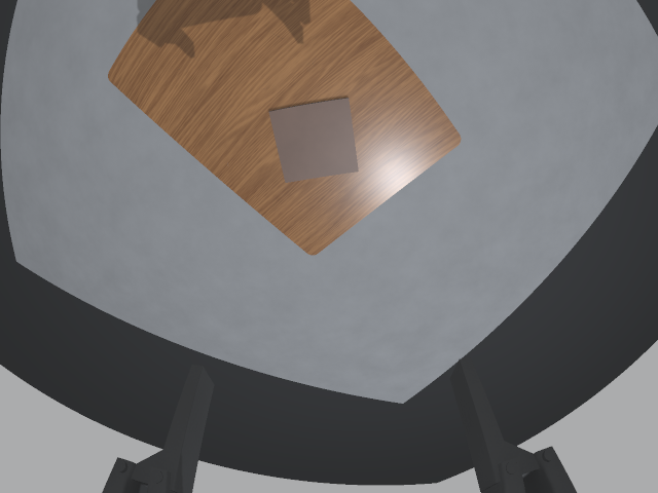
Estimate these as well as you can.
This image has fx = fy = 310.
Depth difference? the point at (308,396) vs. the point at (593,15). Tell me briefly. 1767 mm behind.
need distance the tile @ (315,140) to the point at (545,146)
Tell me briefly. Looks like 304 mm.
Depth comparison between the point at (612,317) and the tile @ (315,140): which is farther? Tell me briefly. The more distant is the point at (612,317).
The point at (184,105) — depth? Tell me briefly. It's 303 mm away.
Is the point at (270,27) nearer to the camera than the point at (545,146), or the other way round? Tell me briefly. The point at (270,27).
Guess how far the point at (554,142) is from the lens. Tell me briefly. The camera is 321 mm from the point at (554,142).
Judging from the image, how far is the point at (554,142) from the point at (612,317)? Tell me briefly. 2460 mm or so.
